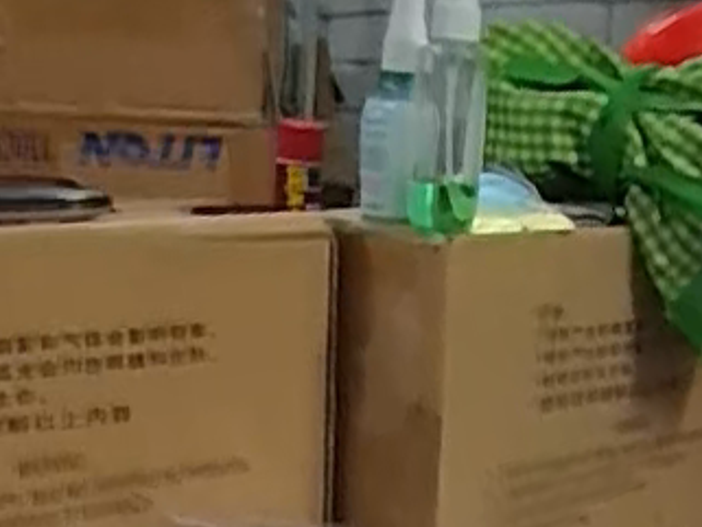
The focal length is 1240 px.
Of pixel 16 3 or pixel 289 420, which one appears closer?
pixel 289 420

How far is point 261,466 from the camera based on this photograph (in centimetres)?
61.2

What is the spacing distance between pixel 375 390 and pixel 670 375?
0.184 metres

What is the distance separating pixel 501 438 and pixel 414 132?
0.161 m

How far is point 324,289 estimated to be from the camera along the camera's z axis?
618mm

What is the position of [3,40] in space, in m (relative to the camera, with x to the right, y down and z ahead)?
(-0.217, -0.139, 0.783)

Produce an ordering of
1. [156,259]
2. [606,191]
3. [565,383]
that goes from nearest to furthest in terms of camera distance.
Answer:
[156,259]
[565,383]
[606,191]

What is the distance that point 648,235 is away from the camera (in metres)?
0.647

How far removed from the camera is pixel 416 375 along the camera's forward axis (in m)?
0.598

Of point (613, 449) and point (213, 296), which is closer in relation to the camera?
point (213, 296)

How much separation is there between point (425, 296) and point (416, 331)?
0.060 ft

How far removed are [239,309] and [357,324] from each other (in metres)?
0.061

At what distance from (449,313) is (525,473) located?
0.103 metres

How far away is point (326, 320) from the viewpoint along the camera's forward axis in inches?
24.42

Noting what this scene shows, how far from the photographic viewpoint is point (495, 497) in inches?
24.47

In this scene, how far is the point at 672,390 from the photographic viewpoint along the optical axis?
69.4 centimetres

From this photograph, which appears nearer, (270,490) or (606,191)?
(270,490)

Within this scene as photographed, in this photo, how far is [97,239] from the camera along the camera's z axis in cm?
55.9

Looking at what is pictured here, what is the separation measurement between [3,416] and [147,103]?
309 mm

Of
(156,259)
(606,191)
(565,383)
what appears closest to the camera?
(156,259)

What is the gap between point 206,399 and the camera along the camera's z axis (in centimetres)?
59.4

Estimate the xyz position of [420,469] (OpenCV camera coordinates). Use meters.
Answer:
(0.034, 0.099, 0.601)

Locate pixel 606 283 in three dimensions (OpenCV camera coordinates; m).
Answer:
(0.133, 0.010, 0.641)
